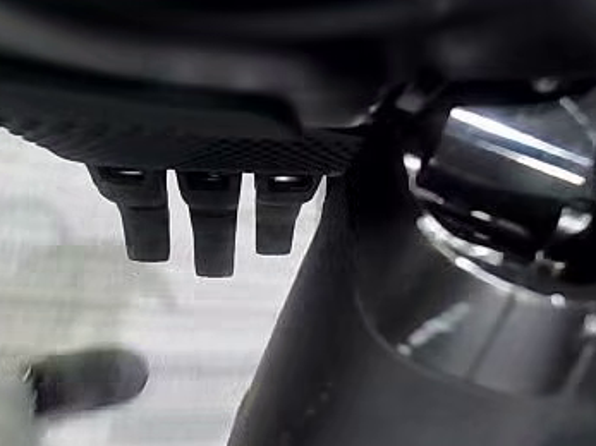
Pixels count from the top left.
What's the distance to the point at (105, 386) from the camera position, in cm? 52.3 cm from the camera.
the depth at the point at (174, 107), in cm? 6.6 cm.
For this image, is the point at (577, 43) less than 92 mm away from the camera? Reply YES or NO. YES.
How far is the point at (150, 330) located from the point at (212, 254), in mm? approx 456 mm
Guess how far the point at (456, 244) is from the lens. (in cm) 6.8 cm from the camera.
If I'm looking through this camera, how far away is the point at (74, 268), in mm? The point at (74, 268) sits about 575 mm away.
